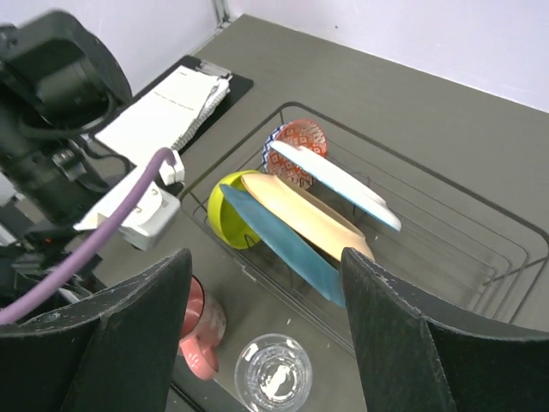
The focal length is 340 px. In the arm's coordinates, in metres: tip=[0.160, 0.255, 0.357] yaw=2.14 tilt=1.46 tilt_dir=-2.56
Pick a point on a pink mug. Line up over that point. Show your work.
Pink mug: pixel (204, 324)
Spot straight below the gripper: (293, 368)
Offset right in the image ≈ -0.098 m
Offset up in the image ≈ 0.036 m
Image right, in the arm's axes = (cos(yaw), sin(yaw)) = (cos(2.14), sin(2.14)) = (-0.539, 0.842)
Image up, in the arm's axes = (-sin(yaw), cos(yaw)) = (-0.842, -0.539)
Move = offset right × image right + offset up × image up = -0.098 × (-0.539, 0.842) + 0.036 × (-0.842, -0.539) = (0.023, -0.102) m
Goal = tip + move = (0.160, 0.255) + (0.023, -0.102) = (0.183, 0.153) m
Length of the move = √(0.023² + (-0.102)²) = 0.105 m
Lined up before moving (within 0.02 m)? 0.105 ≥ 0.02, so no
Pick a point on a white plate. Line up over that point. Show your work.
White plate: pixel (338, 179)
Spot straight below the gripper: (293, 368)
Offset right in the image ≈ 0.061 m
Offset up in the image ≈ 0.160 m
Image right, in the arm's axes = (cos(yaw), sin(yaw)) = (cos(2.14), sin(2.14)) = (-0.539, 0.842)
Image up, in the arm's axes = (-sin(yaw), cos(yaw)) = (-0.842, -0.539)
Move = offset right × image right + offset up × image up = 0.061 × (-0.539, 0.842) + 0.160 × (-0.842, -0.539) = (-0.168, -0.035) m
Goal = tip + move = (0.160, 0.255) + (-0.168, -0.035) = (-0.008, 0.220) m
Length of the move = √((-0.168)² + (-0.035)²) = 0.172 m
Lined up before moving (within 0.02 m)? 0.172 ≥ 0.02, so no
